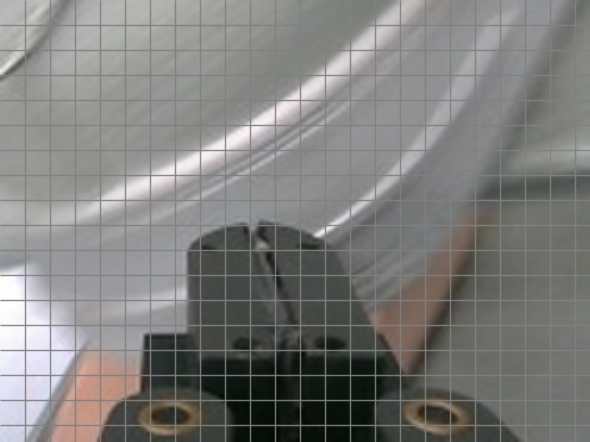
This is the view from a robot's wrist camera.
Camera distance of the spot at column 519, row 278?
roughly 38.6 cm
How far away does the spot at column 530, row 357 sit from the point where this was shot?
roughly 35.1 cm
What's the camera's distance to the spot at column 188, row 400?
roughly 7.4 cm
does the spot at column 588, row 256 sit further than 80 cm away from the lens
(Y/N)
N
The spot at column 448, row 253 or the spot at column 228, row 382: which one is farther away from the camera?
the spot at column 448, row 253
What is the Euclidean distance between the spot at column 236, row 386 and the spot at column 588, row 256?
roughly 32.6 cm
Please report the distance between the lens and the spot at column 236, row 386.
roughly 8.1 cm
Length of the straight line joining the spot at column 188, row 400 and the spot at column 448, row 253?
roughly 33.3 cm
